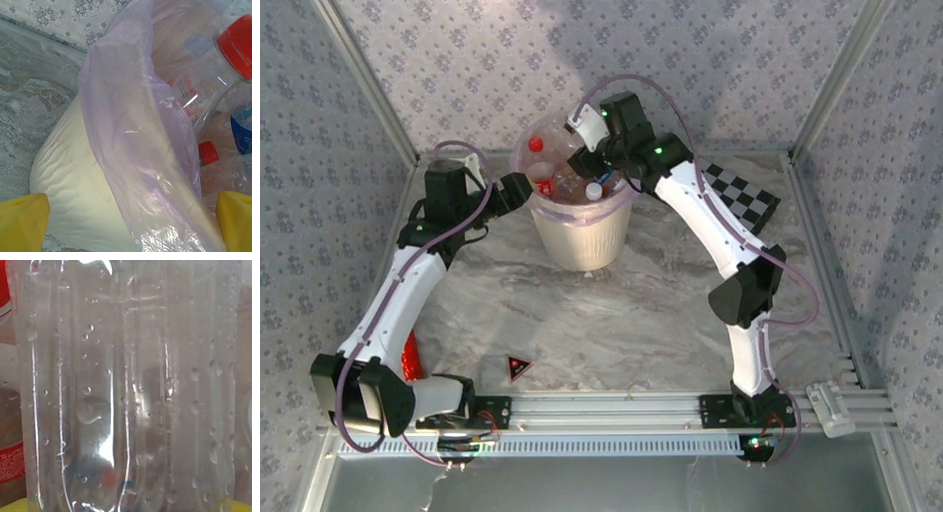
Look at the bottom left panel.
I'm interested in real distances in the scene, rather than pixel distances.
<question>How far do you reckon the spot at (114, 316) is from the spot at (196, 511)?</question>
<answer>Approximately 1.7in.</answer>
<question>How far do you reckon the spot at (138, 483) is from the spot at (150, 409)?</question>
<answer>Approximately 0.6in.</answer>
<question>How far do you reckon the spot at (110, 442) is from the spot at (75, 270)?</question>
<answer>Approximately 1.4in.</answer>
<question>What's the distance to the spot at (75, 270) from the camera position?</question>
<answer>About 2.8in.</answer>
